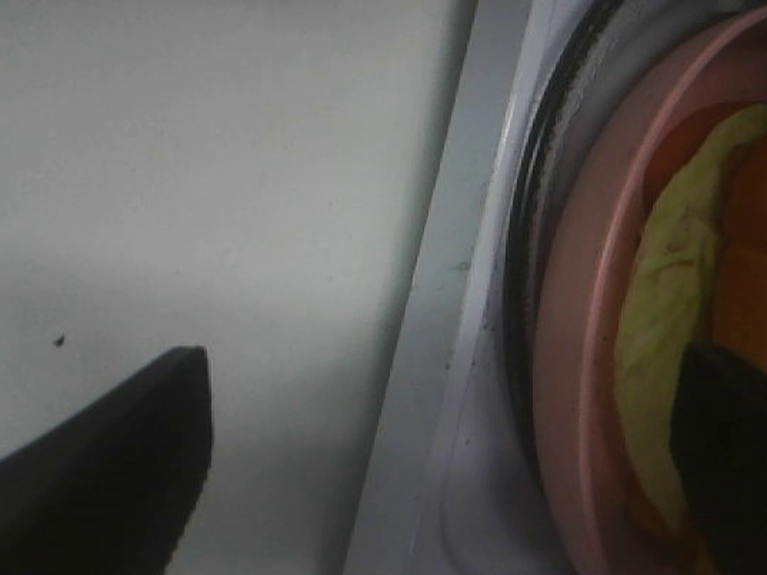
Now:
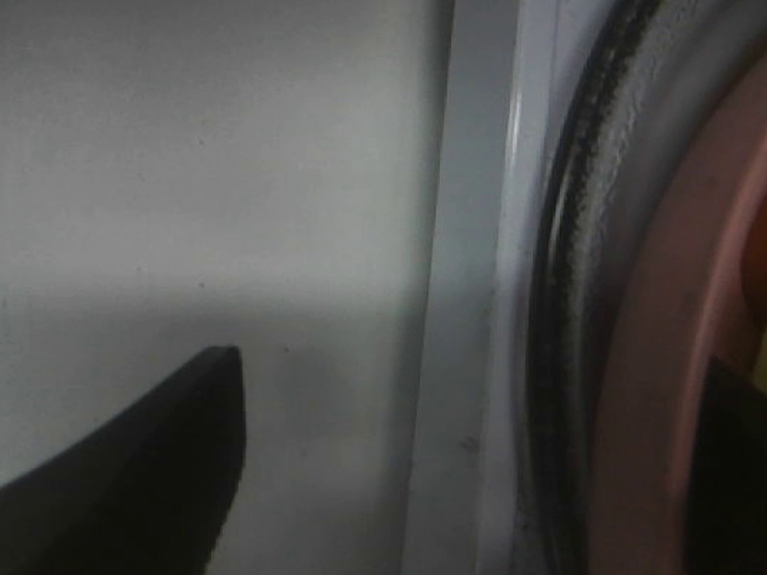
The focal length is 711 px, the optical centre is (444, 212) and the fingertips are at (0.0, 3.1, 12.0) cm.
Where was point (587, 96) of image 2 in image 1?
[572, 51]
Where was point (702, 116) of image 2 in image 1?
[634, 81]
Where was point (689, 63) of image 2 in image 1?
[631, 45]
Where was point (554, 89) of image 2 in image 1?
[551, 44]
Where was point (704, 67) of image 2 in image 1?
[641, 49]
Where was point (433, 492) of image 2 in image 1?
[428, 302]
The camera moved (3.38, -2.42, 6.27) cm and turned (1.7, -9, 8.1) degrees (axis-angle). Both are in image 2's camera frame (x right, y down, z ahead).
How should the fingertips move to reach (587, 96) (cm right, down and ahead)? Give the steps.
Match in image 1: (572, 51)
Lens distortion: small
With the camera's turn undone = (572, 51) rotated by (-1.7, 9, -8.1) degrees = (666, 42)
Shift in x = 666 - 587 = 79 px
Pixels from centre = 666 - 444 = 222 px
Depth = (focal length · move right - pixels from centre · move ahead) / shift = (711 · 3.38 - 222 · 6.27) / 79 = (2403.18 - 1391.94) / 79 = 1011.24 / 79 = 12.8 cm
Right of the camera = (x - centre x) · depth / focal length = (587 - 444) · 12.8 / 711 = 2.6 cm
Down from the camera = (y - centre y) · depth / focal length = (96 - 212) · 12.8 / 711 = -2.1 cm
From the fingertips = (right, down, depth) - fingertips = (2.6, -2.1, 12.8) - (0.0, 3.1, 12.0) = (2.6, -5.2, 0.8) cm
Between the fingers? no
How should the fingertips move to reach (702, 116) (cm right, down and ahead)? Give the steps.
Match in image 1: (634, 81)
Lens distortion: small
With the camera's turn undone = (634, 81) rotated by (-1.7, 9, -8.1) degrees = (738, 61)
Shift in y = 61 - 116 = -55 px
Pixels from centre = 61 - 212 = -151 px
Depth = (focal length · move down - pixels from centre · move ahead) / shift = (711 · (-2.42) - (-151) · 6.27) / (-55) = (-1720.62 - (-946.77)) / (-55) = -773.85 / (-55) = 14.1 cm
Right of the camera = (x - centre x) · depth / focal length = (702 - 444) · 14.1 / 711 = 5.1 cm
Down from the camera = (y - centre y) · depth / focal length = (116 - 212) · 14.1 / 711 = -1.9 cm
From the fingertips = (right, down, depth) - fingertips = (5.1, -1.9, 14.1) - (0.0, 3.1, 12.0) = (5.1, -5.0, 2.1) cm
Between the fingers? no
